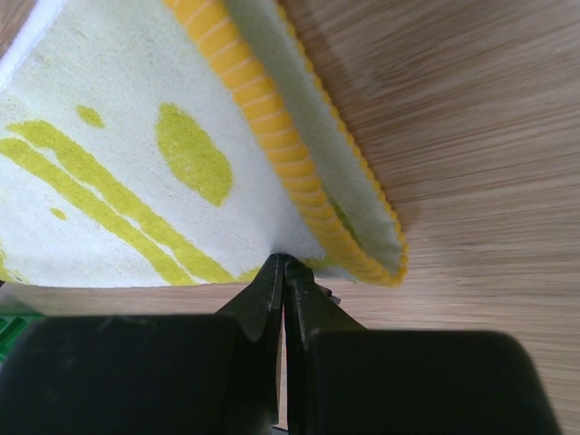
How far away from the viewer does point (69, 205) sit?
0.633 ft

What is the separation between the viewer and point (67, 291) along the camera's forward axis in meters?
0.342

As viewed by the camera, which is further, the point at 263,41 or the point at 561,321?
the point at 561,321

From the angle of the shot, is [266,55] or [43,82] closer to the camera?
[266,55]

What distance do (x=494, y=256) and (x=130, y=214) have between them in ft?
0.518

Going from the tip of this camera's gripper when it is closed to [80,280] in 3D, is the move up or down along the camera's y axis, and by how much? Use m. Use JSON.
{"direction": "down", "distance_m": 0.034}

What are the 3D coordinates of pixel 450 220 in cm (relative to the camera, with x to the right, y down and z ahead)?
(4.8, 0.1, 10.6)

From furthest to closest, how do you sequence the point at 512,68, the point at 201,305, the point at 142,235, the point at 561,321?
the point at 201,305
the point at 142,235
the point at 561,321
the point at 512,68

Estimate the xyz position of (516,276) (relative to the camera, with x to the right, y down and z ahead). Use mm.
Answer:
(72, 19, 112)

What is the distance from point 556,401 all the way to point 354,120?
0.520 feet

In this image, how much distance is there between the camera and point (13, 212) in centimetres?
23.2

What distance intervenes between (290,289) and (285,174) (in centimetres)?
3.4

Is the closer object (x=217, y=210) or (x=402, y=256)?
(x=402, y=256)

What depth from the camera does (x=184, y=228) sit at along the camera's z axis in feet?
0.540

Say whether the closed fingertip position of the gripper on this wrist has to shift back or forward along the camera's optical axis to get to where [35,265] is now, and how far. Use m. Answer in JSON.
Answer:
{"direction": "forward", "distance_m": 0.155}

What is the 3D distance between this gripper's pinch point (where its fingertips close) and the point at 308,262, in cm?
1.2

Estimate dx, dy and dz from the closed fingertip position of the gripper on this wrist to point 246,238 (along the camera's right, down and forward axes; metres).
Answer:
(-0.016, -0.009, 0.000)

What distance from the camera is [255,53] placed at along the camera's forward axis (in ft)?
0.290

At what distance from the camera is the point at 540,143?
8.0cm

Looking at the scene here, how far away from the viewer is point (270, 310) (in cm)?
8.4

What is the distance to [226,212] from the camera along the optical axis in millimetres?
141

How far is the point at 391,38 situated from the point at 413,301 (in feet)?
0.333

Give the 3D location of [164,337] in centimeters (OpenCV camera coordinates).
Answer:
(-1.2, 1.1, 3.3)

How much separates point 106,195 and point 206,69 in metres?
0.103

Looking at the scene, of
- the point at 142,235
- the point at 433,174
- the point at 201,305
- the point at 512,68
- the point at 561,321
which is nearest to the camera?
the point at 512,68

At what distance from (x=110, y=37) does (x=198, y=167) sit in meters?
0.047

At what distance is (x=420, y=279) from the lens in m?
0.131
